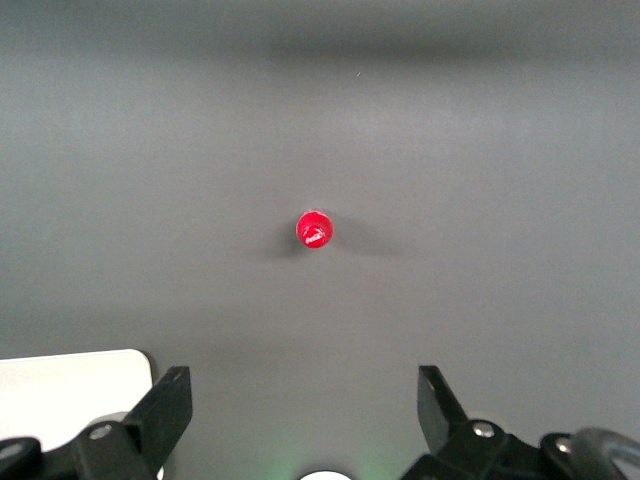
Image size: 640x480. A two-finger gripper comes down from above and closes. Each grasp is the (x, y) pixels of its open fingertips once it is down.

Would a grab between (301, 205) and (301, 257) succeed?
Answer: Yes

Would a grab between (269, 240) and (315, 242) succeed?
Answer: No

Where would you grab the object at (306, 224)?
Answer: [[291, 229], [337, 229]]

